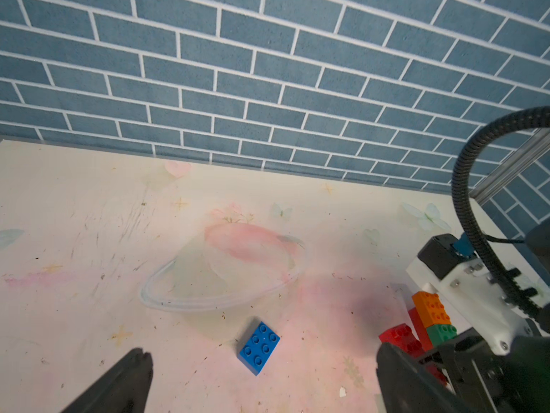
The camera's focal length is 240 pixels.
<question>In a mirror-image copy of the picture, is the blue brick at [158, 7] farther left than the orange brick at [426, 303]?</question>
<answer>no</answer>
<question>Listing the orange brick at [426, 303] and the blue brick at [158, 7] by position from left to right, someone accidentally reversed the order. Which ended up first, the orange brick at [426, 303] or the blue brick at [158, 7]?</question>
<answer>the orange brick</answer>
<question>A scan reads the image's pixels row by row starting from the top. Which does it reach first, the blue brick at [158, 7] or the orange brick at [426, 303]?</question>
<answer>the blue brick</answer>
